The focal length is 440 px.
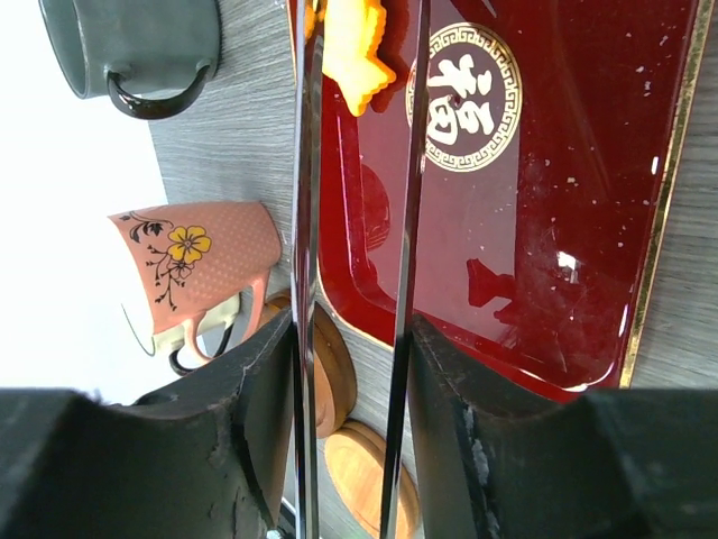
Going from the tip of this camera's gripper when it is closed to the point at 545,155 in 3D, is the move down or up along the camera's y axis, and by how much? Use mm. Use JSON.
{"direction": "up", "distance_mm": 58}

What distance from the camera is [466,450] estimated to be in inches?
2.53

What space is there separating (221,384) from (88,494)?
44 mm

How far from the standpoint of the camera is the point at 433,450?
0.091m

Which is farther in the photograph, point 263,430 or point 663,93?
point 663,93

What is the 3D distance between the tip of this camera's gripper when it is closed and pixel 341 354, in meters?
0.150

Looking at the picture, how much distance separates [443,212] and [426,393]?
0.112 metres

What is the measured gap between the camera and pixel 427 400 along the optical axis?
9.9cm

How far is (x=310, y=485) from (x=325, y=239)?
154 millimetres

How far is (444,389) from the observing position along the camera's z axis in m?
0.082

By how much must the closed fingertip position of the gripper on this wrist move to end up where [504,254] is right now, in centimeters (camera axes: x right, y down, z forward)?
(6.1, -2.4, 3.0)

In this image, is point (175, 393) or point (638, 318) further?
point (638, 318)

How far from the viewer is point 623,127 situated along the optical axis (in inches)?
5.22

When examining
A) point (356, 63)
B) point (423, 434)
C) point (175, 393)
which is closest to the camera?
point (175, 393)

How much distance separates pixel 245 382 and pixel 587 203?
0.125m

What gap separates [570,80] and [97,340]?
23.01 inches

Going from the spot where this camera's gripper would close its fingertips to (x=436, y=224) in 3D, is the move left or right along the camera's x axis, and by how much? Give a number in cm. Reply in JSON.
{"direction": "right", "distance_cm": 3.8}

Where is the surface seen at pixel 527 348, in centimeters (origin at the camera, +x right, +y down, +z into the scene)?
(7.0, 3.4, 18.5)

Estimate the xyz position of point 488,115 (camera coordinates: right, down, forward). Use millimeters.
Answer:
(48, -58, 165)

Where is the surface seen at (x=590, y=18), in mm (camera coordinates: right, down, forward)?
(69, -75, 130)

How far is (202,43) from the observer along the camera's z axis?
0.931 feet

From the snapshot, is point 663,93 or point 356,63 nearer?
point 663,93

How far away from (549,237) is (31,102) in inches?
20.86

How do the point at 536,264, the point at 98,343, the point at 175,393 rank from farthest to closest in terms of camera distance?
the point at 98,343
the point at 536,264
the point at 175,393

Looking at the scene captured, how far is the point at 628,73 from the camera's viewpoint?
0.416 ft

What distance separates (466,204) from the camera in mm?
186

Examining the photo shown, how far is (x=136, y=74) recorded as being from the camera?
0.874 feet
